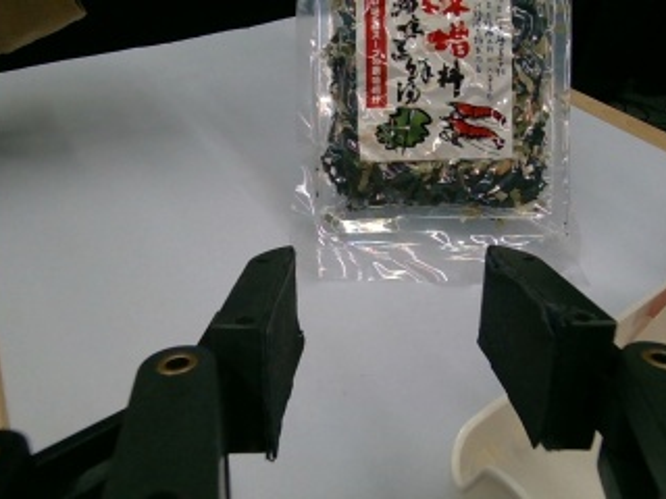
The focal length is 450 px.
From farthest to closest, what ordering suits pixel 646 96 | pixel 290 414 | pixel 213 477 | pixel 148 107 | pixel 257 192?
pixel 646 96 → pixel 148 107 → pixel 257 192 → pixel 290 414 → pixel 213 477

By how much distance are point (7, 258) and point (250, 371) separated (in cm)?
29.6

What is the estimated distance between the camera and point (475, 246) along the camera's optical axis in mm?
303

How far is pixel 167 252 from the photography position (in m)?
0.298

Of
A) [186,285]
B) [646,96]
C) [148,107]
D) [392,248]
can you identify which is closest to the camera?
[186,285]

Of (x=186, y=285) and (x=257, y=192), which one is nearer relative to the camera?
(x=186, y=285)

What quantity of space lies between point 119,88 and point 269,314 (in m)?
0.463

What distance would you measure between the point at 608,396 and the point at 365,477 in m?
0.156

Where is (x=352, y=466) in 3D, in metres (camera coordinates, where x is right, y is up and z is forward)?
(0.009, -0.098, 0.204)

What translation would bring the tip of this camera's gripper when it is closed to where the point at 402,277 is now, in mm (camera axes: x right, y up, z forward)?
(31, -11, 171)

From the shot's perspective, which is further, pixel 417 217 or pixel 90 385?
pixel 417 217

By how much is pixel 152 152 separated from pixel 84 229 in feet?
0.311

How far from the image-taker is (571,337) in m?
0.068

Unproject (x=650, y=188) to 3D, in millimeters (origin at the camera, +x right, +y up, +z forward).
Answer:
(252, 49, 348)

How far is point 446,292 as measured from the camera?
27.5 cm

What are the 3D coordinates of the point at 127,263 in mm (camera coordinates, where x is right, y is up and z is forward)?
(-130, -9, 292)

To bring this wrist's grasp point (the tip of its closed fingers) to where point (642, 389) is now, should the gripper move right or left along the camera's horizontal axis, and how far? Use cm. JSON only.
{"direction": "right", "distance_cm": 2.8}

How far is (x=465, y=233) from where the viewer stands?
0.307m

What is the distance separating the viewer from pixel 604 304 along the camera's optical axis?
0.268m

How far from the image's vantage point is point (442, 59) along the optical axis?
29.3 cm

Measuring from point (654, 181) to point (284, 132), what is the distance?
311mm

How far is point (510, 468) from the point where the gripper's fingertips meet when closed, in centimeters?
13.8

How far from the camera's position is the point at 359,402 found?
22.5 cm

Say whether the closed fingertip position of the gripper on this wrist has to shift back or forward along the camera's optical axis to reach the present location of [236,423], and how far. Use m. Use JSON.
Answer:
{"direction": "back", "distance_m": 0.038}

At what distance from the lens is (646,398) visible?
57 millimetres
